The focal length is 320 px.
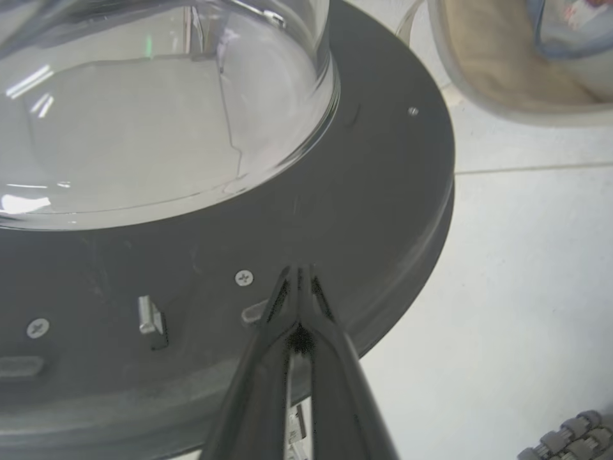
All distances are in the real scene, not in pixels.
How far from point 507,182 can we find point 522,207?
0.05 metres

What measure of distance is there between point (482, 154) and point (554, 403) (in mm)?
398

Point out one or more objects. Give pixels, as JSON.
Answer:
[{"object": "screw", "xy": [244, 278]}, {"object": "washing machine door", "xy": [354, 211]}]

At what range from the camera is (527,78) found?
326 millimetres

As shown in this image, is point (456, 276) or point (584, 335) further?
point (456, 276)

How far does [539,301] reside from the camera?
0.47 metres

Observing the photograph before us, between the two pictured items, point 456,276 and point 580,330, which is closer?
point 580,330

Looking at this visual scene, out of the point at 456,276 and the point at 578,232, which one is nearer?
the point at 578,232

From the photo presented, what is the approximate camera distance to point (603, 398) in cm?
39.4

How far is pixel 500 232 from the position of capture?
524mm

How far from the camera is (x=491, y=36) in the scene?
1.050 feet

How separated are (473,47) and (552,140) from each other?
21.0 centimetres

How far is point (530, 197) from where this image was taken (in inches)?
18.51

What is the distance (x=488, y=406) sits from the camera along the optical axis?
56.6 centimetres

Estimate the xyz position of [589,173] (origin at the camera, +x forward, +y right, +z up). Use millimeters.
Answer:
(393, 355, 71)

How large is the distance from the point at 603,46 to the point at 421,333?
2.066 ft

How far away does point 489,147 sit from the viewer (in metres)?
0.53

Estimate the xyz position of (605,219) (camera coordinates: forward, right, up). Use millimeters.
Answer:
(382, 366, 13)
